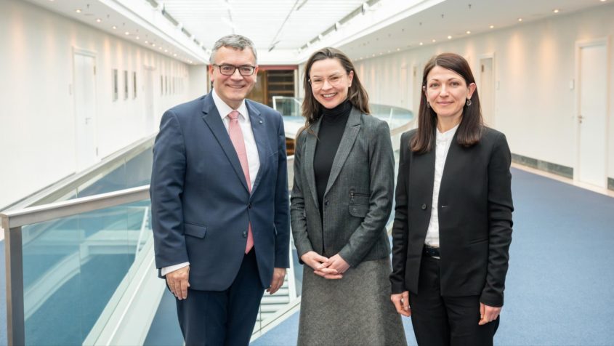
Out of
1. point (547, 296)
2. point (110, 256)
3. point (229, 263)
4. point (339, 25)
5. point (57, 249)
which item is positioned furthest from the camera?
point (339, 25)

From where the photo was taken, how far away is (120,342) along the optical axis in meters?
4.23

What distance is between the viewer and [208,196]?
2344 millimetres

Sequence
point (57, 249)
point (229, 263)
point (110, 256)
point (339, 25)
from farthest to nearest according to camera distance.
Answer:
point (339, 25) → point (110, 256) → point (57, 249) → point (229, 263)

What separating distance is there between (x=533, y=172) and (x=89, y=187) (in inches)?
444

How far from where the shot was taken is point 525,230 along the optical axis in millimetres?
7504

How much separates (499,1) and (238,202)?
9.71 meters

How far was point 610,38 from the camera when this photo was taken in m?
10.5

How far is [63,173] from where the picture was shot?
12867 millimetres

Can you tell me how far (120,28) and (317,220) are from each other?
48.5 feet

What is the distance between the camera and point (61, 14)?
12891 millimetres

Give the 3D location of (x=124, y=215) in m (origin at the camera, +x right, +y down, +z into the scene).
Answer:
(-1.14, 0.27, 3.87)

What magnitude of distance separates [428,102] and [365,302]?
856 mm

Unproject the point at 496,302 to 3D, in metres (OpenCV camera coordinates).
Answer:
(0.66, 0.45, 2.13)

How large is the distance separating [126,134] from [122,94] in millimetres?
1460

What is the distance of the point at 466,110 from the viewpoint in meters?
2.25

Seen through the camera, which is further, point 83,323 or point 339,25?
point 339,25

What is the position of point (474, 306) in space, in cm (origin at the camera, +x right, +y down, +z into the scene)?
(60, 48, 220)

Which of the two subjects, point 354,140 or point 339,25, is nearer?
point 354,140

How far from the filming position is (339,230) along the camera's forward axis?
2.55 m

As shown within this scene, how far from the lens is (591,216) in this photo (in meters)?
8.18

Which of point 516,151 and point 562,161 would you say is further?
point 516,151

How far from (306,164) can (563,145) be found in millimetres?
11087
